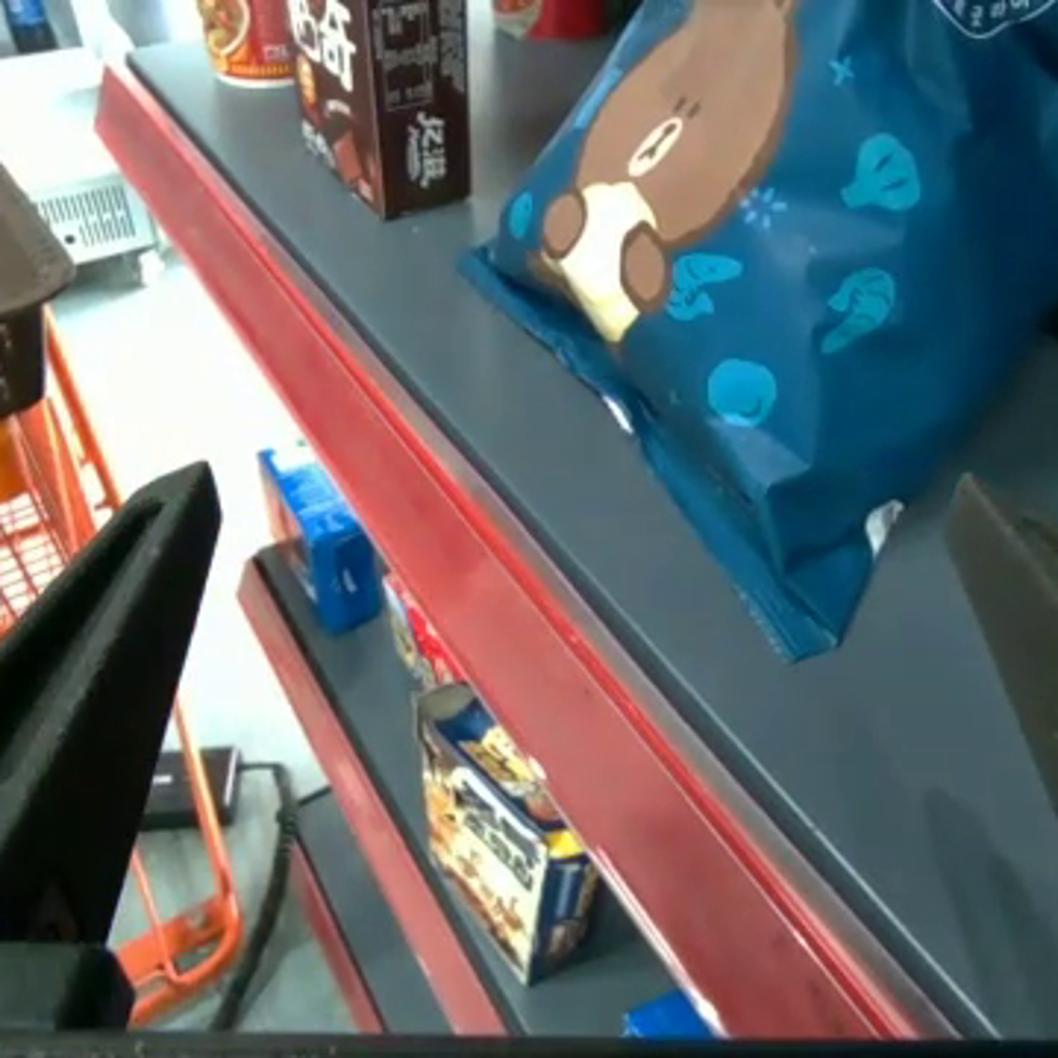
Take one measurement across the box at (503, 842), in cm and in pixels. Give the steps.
Physical span ≈ 16.5 cm
Edge pixels: (418, 714), (575, 949)
Apparent span = √((575 - 418)² + (949 - 714)²) = 283 px
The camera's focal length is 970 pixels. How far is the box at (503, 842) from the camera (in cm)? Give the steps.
Distance = focal length × physical span / apparent span = 970 × 16.5 / 283 = 56.6 cm
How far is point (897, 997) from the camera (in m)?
0.192
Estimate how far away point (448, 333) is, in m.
0.348
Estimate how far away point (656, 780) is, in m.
0.238
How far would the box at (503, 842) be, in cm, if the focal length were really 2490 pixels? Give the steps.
Distance = focal length × physical span / apparent span = 2490 × 16.5 / 283 = 145.2 cm
